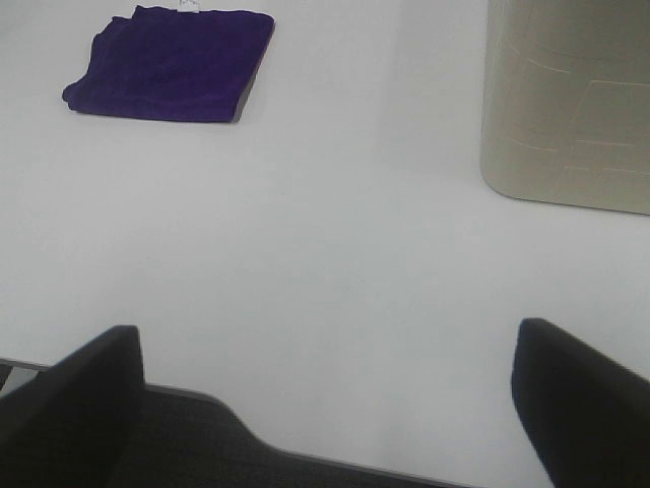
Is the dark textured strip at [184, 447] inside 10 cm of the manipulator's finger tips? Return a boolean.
False
